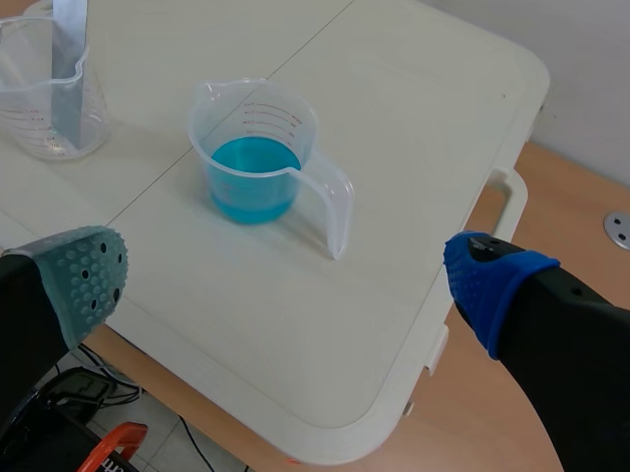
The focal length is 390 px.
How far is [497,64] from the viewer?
46.7 cm

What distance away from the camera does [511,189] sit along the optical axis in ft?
1.279

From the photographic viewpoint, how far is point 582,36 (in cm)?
57.0

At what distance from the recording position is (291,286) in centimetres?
30.9

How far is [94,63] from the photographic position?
40.5cm

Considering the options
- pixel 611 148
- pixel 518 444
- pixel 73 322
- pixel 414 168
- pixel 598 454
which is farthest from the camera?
pixel 611 148

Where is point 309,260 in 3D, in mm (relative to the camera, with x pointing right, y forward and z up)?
(-4, 321, -20)

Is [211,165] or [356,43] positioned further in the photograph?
[356,43]

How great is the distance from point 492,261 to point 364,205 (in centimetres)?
26.2

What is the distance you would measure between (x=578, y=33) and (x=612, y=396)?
2.283ft

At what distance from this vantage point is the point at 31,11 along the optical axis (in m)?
0.426

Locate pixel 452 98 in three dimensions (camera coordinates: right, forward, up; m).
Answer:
(0.153, 0.431, 0.153)

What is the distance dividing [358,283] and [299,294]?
0.159 feet

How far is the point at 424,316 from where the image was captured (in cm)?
30.7

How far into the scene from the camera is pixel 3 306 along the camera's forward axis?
0.075 metres

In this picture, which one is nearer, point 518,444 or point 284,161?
point 284,161

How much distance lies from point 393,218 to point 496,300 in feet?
0.860

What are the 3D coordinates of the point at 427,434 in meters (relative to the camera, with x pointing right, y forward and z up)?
(0.129, 0.444, -0.227)

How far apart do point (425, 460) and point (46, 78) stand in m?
0.534

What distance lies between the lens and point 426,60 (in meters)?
0.456

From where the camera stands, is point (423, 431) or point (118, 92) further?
point (423, 431)

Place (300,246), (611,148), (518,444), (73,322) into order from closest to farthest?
(73,322), (300,246), (518,444), (611,148)

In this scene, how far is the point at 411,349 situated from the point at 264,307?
0.378 ft
